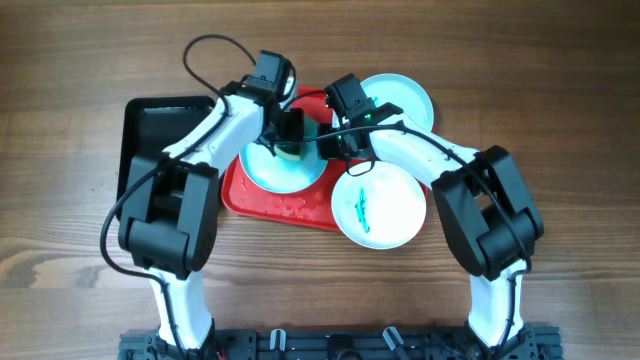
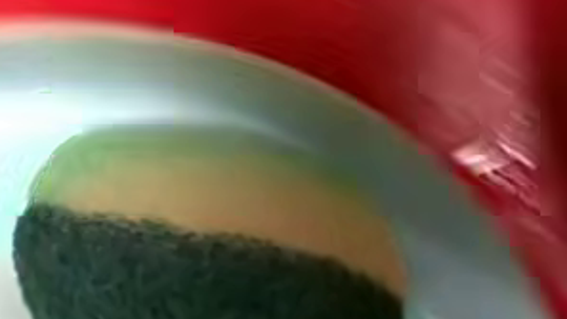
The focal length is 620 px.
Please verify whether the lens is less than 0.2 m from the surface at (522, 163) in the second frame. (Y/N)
Y
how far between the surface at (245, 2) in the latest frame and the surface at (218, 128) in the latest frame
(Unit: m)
0.022 m
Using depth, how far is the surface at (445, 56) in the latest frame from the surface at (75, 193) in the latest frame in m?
0.075 m
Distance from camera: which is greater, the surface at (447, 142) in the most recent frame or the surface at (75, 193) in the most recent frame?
the surface at (447, 142) in the most recent frame
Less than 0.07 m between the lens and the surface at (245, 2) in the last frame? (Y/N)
N
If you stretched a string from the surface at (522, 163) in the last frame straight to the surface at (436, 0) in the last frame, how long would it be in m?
0.039 m
